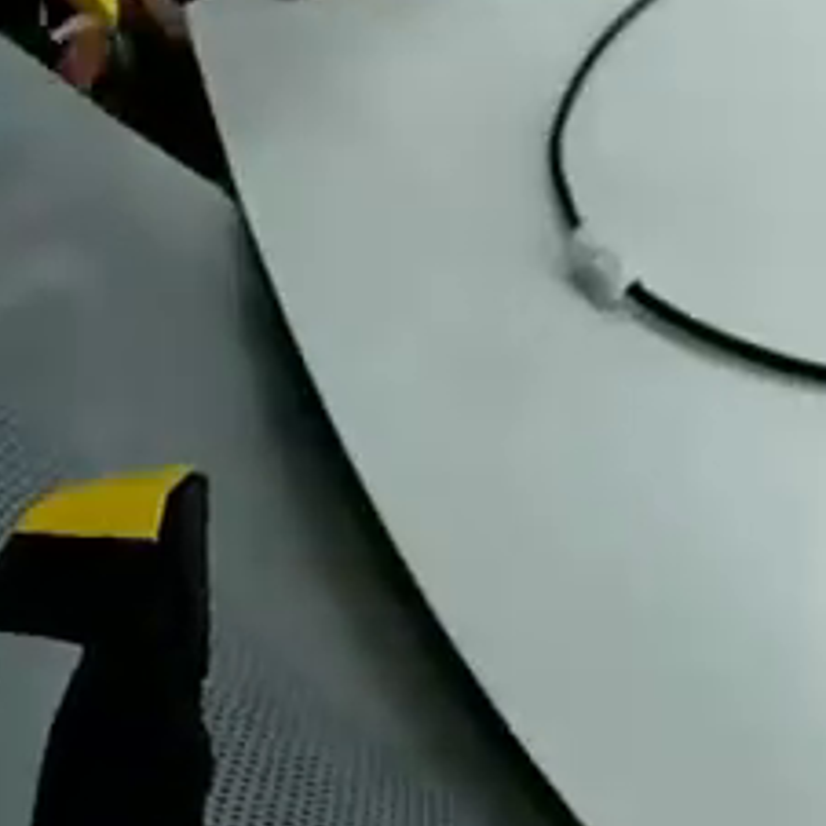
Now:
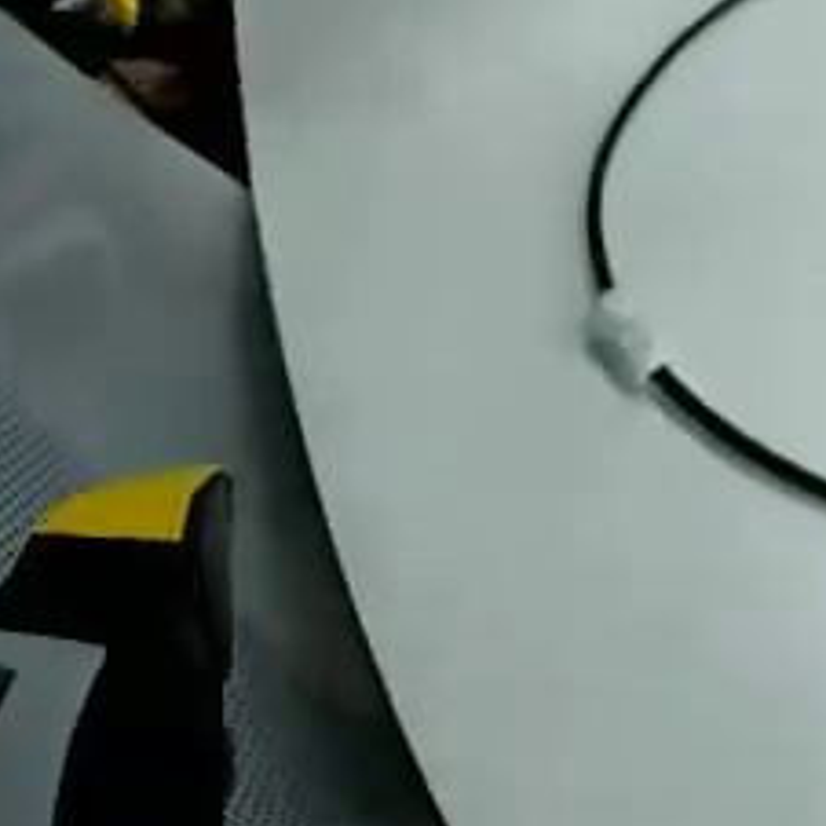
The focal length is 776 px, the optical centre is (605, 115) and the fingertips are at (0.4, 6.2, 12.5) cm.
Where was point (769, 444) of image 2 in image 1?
[736, 335]
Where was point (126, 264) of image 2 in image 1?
[137, 266]
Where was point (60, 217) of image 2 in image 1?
[74, 223]
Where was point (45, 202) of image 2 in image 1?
[59, 210]
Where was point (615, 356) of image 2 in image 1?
[591, 279]
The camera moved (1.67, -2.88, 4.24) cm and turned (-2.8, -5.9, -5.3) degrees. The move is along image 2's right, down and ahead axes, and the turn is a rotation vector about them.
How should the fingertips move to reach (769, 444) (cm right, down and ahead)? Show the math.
Match in image 1: (736, 335)
Lens distortion: too large to triangulate
Estimated depth ~ 22.3 cm
Right of the camera ~ 5.1 cm
Down from the camera ~ 10.2 cm
Offset = (right, down, depth) - fingertips = (5.1, 10.2, 22.3) - (0.4, 6.2, 12.5) = (4.7, 4.0, 9.8) cm
If I closed now, would that point be between the fingertips? no
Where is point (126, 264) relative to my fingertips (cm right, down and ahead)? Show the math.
Match in image 1: (137, 266)
Lens distortion: large, but it has little effect on this depth
Without the rotation = (137, 266) rotated by (2.8, 5.9, 5.3) degrees = (233, 182)
Disparity in x = 233 - 126 = 107 px
Pixels from centre = 233 - 605 = -372 px
Depth = (focal length * move right - pixels from centre * move ahead) / disparity = (776 * 1.67 - (-372) * 4.24) / 107 = (1295.92 - (-1577.28)) / 107 = 2873.2 / 107 = 26.9 cm
Right of the camera ~ -19.6 cm
Down from the camera ~ 6.1 cm
Offset = (right, down, depth) - fingertips = (-19.6, 6.1, 26.9) - (0.4, 6.2, 12.5) = (-20.0, -0.1, 14.4) cm
If I closed now, would that point be between the fingertips? no
